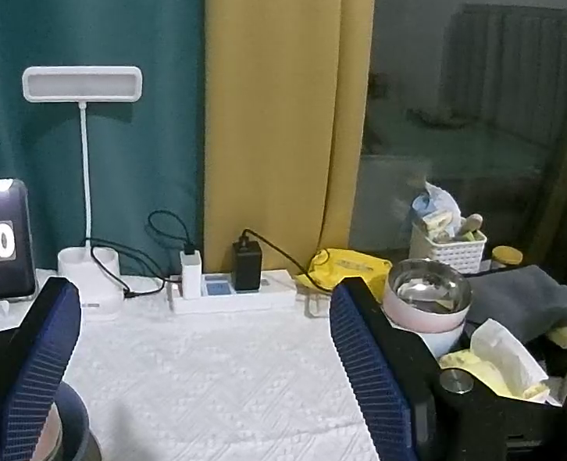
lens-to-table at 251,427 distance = 47.5 centimetres
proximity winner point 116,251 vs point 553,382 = point 553,382
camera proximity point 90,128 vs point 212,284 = point 90,128
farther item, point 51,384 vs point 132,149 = point 132,149
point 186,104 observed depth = 62.1 centimetres
